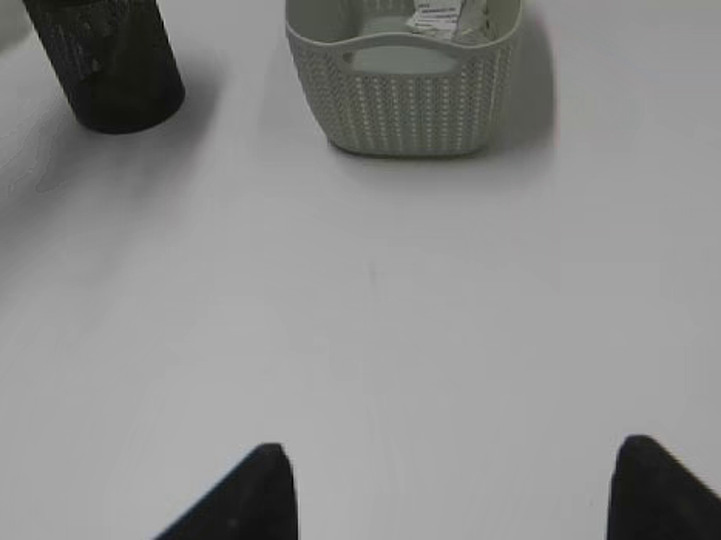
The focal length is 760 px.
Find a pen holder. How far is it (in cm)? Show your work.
Location: (104, 64)
Edges: (56, 74), (168, 37)
Size in the image = sqrt((168 - 56)^2 + (74 - 37)^2) = 118 px
Real size ≈ 7.5 cm
Distance = focal length * real size / size in the image = 760 * 7.5 / 118 = 48.3 cm
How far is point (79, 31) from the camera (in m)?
0.475
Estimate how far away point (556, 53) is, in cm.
58.4
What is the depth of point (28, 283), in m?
0.443
